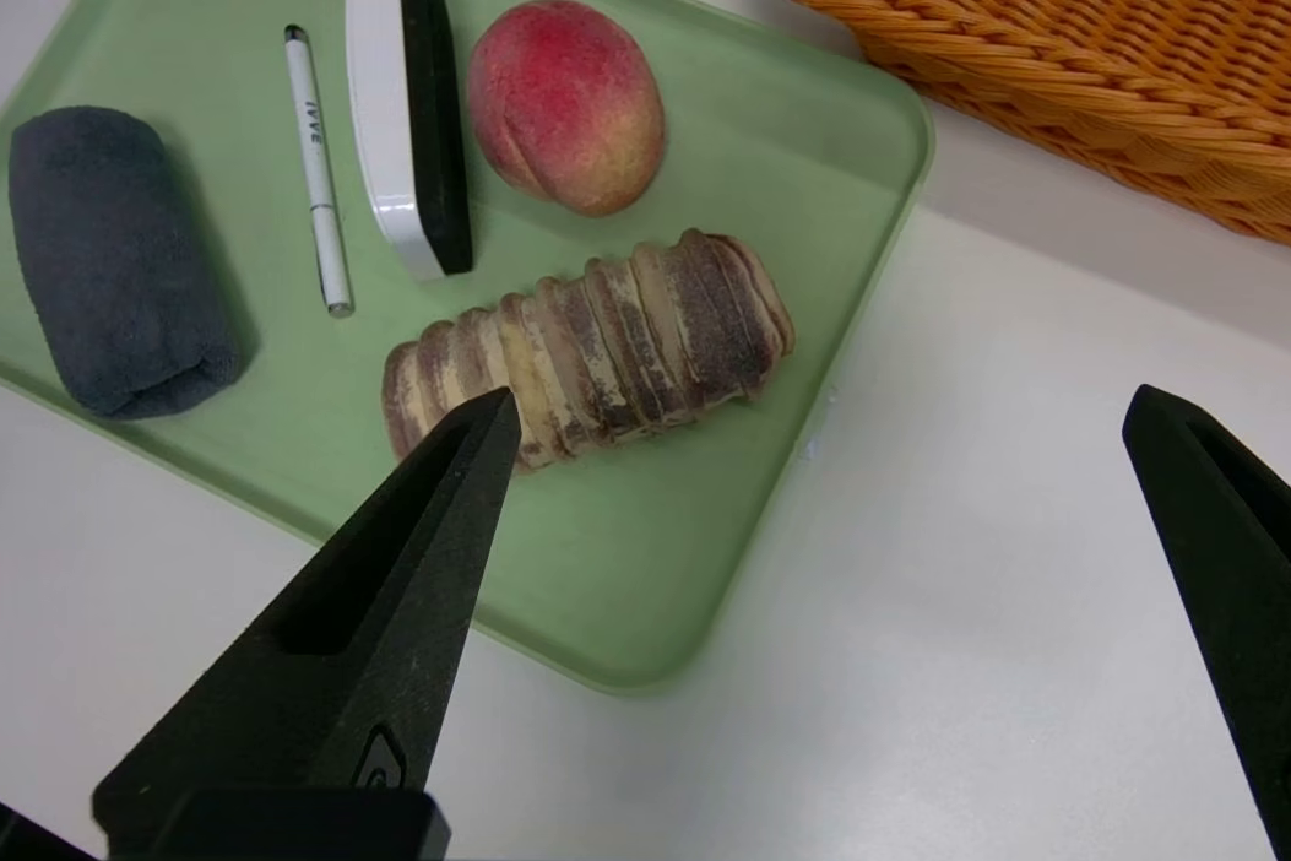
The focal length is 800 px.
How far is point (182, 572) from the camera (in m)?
0.317
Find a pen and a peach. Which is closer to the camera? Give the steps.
Pen: at (299, 63), depth ≈ 34.8 cm
Peach: at (562, 84), depth ≈ 26.7 cm
Depths: 26.7 < 34.8
Answer: peach
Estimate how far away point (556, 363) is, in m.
0.276
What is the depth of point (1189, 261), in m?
0.315
